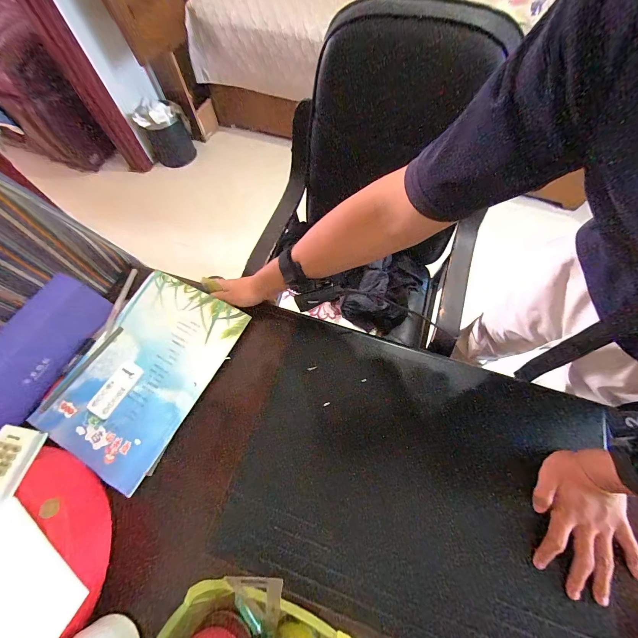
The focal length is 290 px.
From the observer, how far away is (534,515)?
381 millimetres

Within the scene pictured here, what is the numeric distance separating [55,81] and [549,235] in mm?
1850

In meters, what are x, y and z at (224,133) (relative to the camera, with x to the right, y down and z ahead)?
(-0.581, -1.138, 1.773)

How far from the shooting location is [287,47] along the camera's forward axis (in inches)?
49.88

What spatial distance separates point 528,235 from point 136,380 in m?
0.687

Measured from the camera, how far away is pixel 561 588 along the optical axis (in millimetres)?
343

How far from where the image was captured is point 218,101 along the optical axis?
1.656 metres

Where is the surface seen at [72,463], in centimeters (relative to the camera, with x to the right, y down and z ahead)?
(-33.8, 19.8, 39.7)

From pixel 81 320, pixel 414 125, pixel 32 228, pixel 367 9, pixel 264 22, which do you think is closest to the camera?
pixel 32 228

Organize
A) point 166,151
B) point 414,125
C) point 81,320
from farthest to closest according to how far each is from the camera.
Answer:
point 166,151, point 414,125, point 81,320

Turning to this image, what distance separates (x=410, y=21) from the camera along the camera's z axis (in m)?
0.555

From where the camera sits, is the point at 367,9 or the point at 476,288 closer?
the point at 367,9

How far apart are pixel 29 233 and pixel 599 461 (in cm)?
78.5

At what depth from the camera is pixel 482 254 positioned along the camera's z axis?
63.5 centimetres

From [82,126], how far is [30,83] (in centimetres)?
19.9

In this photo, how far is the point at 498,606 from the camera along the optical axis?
0.348 m

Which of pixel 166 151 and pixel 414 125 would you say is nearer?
pixel 414 125

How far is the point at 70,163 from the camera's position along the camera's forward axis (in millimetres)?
1458

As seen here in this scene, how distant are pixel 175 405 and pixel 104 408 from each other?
104 millimetres

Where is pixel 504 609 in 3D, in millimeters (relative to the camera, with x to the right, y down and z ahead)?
(221, 347, 345)

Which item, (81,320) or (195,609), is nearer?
(195,609)

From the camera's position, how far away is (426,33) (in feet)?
1.847

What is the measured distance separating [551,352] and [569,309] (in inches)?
2.91
